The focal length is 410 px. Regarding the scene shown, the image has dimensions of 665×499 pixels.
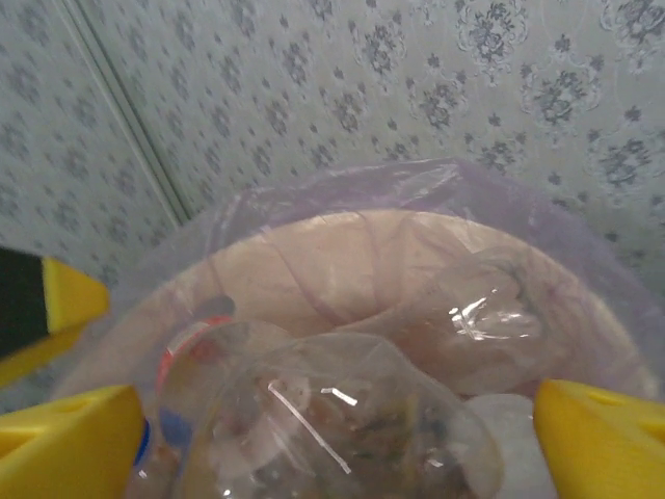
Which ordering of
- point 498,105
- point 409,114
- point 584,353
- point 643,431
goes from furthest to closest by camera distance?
point 409,114, point 498,105, point 584,353, point 643,431

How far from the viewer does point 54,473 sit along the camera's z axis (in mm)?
67

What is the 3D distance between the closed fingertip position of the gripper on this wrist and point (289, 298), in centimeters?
21.3

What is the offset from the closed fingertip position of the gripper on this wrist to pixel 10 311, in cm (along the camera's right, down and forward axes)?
(-13.3, -1.0, 7.1)

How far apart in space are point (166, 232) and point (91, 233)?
144mm

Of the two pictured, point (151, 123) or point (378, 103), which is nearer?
point (378, 103)

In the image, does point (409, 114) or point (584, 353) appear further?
point (409, 114)

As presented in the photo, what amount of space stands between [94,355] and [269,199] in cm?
13.7

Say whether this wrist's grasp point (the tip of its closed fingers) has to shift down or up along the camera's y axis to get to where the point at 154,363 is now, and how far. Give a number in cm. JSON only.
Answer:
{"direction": "down", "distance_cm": 3.4}

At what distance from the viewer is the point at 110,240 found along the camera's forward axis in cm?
72.2

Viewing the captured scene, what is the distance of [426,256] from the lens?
26.5 centimetres

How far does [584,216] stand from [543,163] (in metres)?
0.07

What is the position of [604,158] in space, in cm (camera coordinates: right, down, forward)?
(25.7, -8.7, 38.2)

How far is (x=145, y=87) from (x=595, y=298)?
0.72 meters

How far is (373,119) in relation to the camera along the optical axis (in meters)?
0.49

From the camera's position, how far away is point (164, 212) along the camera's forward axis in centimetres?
80.1

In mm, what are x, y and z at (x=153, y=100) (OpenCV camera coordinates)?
(-305, -253, 680)

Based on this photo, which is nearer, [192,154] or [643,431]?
[643,431]

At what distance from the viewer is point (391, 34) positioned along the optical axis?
417 mm

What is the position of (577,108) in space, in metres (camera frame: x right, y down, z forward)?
(0.223, -0.130, 0.369)

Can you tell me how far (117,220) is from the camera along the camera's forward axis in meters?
0.73

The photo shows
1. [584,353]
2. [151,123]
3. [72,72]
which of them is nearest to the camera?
[584,353]

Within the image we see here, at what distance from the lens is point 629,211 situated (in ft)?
1.30

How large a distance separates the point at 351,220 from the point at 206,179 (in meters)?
0.53

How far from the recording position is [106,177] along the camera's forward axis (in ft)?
2.30

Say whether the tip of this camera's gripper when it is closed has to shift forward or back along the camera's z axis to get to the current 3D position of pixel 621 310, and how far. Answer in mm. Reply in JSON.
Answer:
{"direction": "forward", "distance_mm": 71}

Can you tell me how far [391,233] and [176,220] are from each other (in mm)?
661
